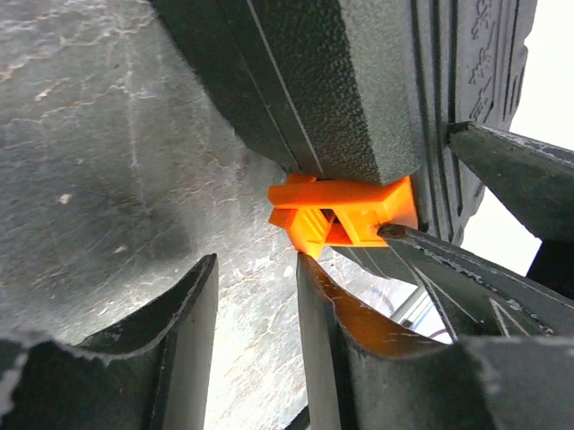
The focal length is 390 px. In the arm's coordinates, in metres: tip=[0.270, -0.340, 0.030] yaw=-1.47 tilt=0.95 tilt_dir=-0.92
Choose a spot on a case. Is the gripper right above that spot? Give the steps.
Case: pixel (343, 81)
Where the gripper would land: (218, 246)
Gap right in the picture ≈ -0.014 m, ignoring height (the point only appears right of the landing spot because of the viewpoint)
Gap up in the picture ≈ 0.071 m
Picture right, in the arm's axes = (cos(yaw), sin(yaw)) = (cos(-1.47), sin(-1.47)) = (0.101, -0.995)
Picture up, in the arm's axes = (-sin(yaw), cos(yaw)) = (0.995, 0.101)
Move = gap right × picture right + gap up × picture up = -0.014 × (0.101, -0.995) + 0.071 × (0.995, 0.101) = (0.069, 0.021) m
Goal = tip + move = (0.270, -0.340) + (0.069, 0.021) = (0.339, -0.319) m
Distance to move = √(0.069² + 0.021²) = 0.072 m
Lined up (within 0.02 m)? 0.072 ≥ 0.02, so no
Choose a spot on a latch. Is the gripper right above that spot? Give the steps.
Latch: pixel (343, 215)
Where the gripper would land: (218, 246)
Gap right in the picture ≈ 0.010 m
Gap up in the picture ≈ 0.026 m
Picture right, in the arm's axes = (cos(yaw), sin(yaw)) = (cos(-1.47), sin(-1.47)) = (0.101, -0.995)
Picture up, in the arm's axes = (-sin(yaw), cos(yaw)) = (0.995, 0.101)
Move = gap right × picture right + gap up × picture up = 0.010 × (0.101, -0.995) + 0.026 × (0.995, 0.101) = (0.027, -0.007) m
Goal = tip + move = (0.270, -0.340) + (0.027, -0.007) = (0.297, -0.347) m
Distance to move = √(0.027² + (-0.007)²) = 0.028 m
Lined up (within 0.02 m)? 0.028 ≥ 0.02, so no
